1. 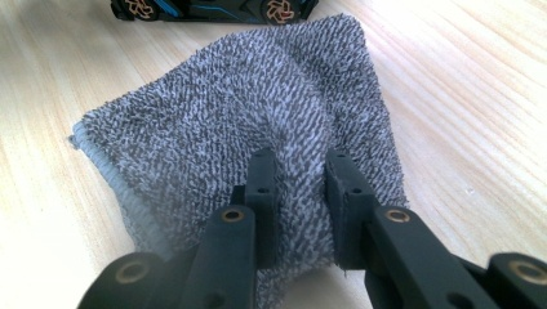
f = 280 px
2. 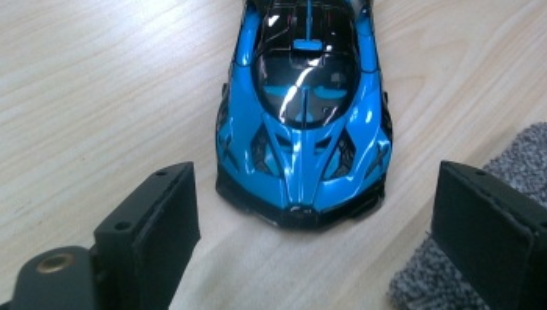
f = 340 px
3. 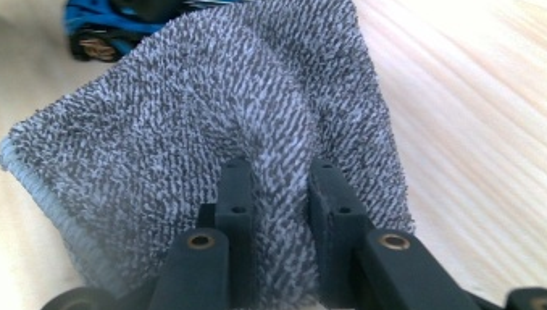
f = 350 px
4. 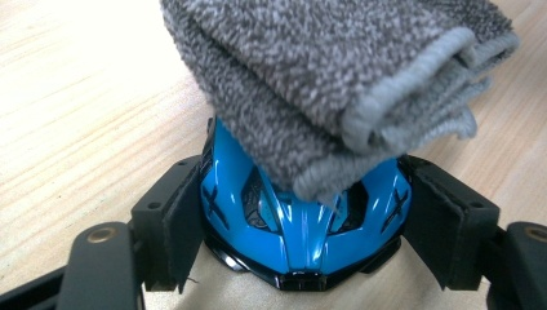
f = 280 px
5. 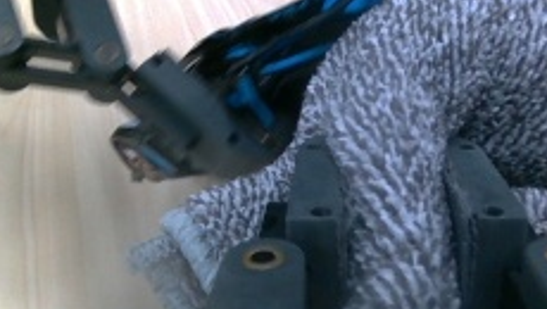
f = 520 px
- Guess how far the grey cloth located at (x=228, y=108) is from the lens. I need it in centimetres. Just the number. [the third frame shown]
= 8.8
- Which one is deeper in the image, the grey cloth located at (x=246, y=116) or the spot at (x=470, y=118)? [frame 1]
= spot at (x=470, y=118)
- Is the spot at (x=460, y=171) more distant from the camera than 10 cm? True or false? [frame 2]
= false
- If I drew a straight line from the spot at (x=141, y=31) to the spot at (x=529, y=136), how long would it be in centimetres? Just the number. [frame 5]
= 30.7
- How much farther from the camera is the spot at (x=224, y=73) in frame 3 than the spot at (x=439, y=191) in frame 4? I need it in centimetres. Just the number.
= 2.1
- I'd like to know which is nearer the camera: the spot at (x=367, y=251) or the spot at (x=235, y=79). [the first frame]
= spot at (x=367, y=251)
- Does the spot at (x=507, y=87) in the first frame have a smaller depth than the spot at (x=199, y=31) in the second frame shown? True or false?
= true
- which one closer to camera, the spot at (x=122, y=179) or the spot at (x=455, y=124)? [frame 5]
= spot at (x=455, y=124)
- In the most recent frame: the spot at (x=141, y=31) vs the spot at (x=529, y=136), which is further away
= spot at (x=141, y=31)
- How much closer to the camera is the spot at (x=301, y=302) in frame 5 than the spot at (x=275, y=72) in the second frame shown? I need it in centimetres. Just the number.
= 7.4
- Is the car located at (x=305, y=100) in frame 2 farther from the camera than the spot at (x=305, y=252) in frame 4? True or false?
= true
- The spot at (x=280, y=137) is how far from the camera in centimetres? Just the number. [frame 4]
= 7.3
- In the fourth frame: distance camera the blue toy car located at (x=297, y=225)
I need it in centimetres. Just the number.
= 7.6
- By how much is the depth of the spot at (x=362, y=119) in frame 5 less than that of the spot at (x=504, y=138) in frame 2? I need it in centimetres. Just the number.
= 6.4
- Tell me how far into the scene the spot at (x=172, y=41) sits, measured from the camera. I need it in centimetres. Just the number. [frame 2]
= 18.8
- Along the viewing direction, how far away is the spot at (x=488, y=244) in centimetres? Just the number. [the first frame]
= 11.7
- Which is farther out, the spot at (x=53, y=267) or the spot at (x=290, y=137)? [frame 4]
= spot at (x=53, y=267)
